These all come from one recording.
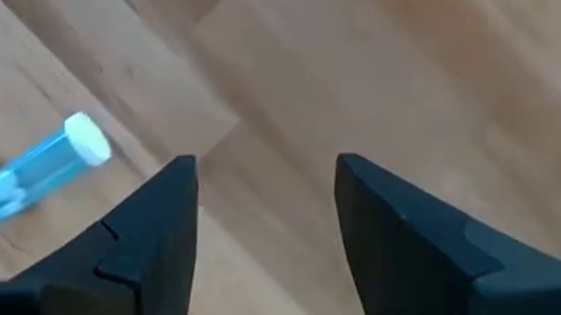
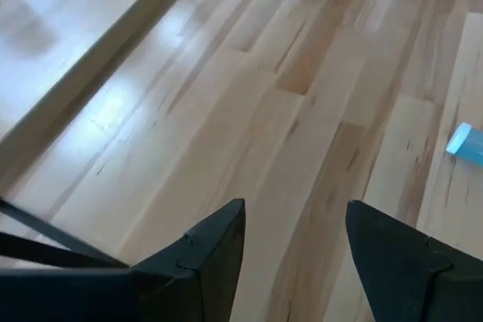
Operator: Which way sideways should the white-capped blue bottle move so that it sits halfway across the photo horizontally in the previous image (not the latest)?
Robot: right
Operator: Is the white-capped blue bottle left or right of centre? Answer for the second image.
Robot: right
